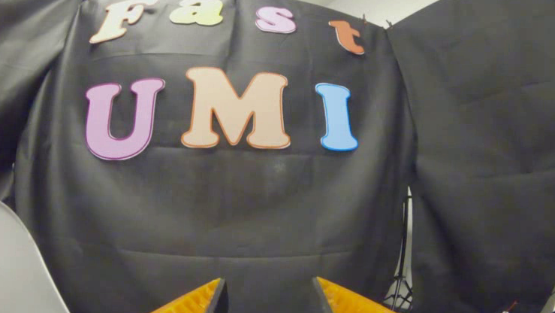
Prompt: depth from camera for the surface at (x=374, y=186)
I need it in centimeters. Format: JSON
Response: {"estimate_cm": 88.3}

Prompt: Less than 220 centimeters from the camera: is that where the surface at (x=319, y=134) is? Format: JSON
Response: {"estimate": true}

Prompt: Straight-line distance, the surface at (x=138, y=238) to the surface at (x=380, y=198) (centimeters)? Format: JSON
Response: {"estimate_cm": 92.0}

